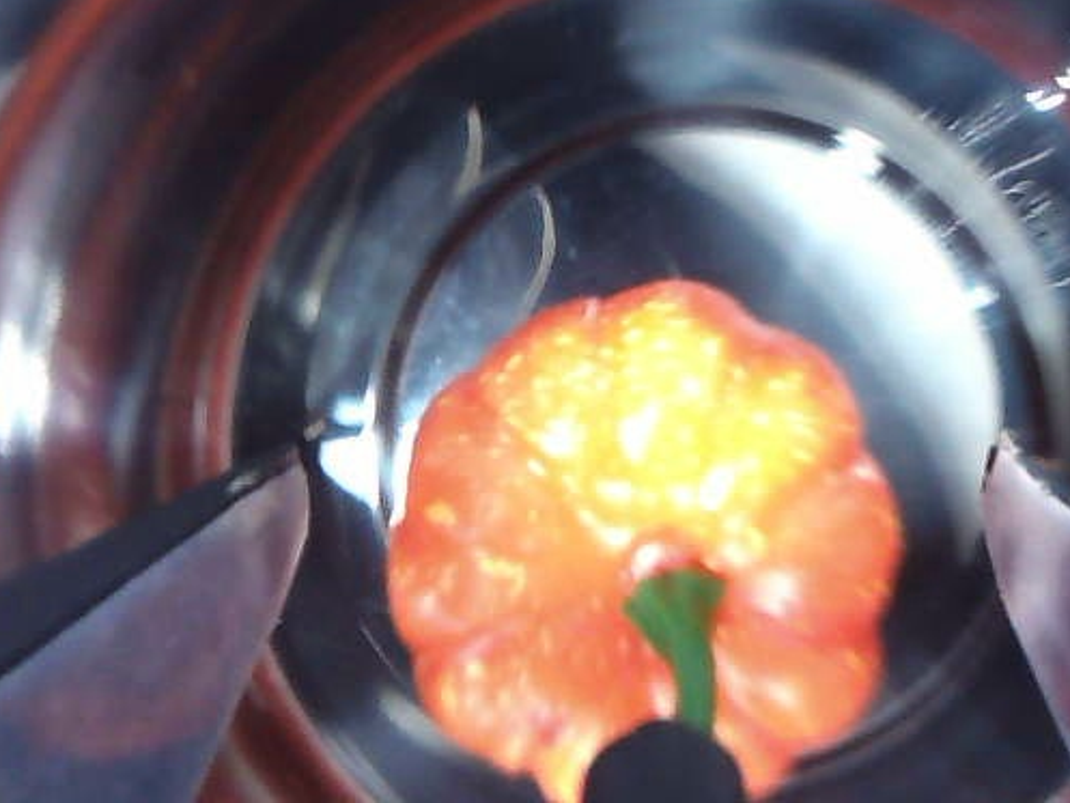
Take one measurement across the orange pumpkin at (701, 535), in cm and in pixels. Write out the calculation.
Physical span ≈ 7.2 cm
Edges: (390, 553), (897, 524)
Span in pixels = √((897 - 390)² + (553 - 524)²) = 508 px
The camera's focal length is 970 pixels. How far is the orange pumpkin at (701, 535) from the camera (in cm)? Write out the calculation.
Depth = focal length × physical span / span in pixels = 970 × 7.2 / 508 = 13.7 cm
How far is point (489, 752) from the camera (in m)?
0.13
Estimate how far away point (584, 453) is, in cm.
13.4
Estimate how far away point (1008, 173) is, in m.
0.20
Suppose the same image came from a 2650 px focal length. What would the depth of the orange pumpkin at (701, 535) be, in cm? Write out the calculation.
Depth = focal length × physical span / span in pixels = 2650 × 7.2 / 508 = 37.6 cm
